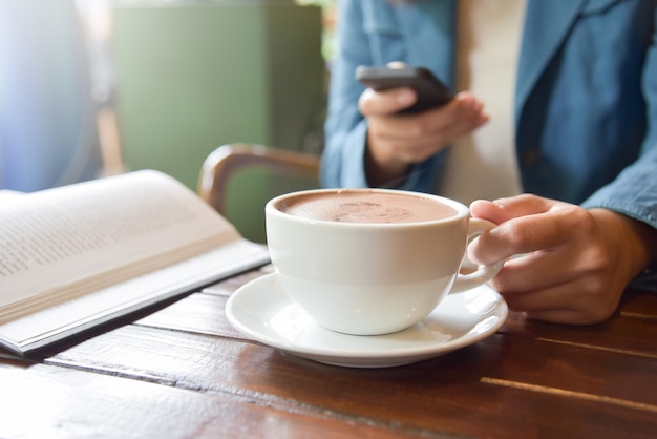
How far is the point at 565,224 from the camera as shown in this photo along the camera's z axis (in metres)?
0.48

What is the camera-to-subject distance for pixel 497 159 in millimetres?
1066

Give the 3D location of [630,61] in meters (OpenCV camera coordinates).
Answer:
(0.45, -0.24, 0.92)

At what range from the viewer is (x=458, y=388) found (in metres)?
0.38

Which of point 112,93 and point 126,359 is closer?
point 126,359

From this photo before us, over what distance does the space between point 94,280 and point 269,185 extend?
1.24 metres

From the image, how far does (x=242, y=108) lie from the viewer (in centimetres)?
176

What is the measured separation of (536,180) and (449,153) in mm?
171

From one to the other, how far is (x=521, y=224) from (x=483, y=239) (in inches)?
1.3

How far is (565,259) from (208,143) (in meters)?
1.46

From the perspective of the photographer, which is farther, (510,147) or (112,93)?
(112,93)

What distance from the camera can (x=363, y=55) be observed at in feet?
3.84

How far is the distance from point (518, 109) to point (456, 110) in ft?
0.55

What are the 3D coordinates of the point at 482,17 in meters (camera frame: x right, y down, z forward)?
(0.26, -0.34, 1.04)

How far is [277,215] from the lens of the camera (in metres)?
0.41

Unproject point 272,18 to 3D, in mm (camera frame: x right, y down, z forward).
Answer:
(-154, -552, 1691)

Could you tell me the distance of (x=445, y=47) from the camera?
1037 mm

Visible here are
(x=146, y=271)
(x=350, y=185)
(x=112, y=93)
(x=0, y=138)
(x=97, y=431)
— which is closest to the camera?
(x=97, y=431)

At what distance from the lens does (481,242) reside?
0.45 m

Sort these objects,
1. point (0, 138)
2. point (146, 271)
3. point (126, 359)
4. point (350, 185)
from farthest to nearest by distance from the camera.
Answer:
point (0, 138), point (350, 185), point (146, 271), point (126, 359)

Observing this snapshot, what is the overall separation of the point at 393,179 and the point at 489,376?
668mm

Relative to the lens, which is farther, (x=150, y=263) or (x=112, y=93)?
(x=112, y=93)

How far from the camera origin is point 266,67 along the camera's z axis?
171 cm
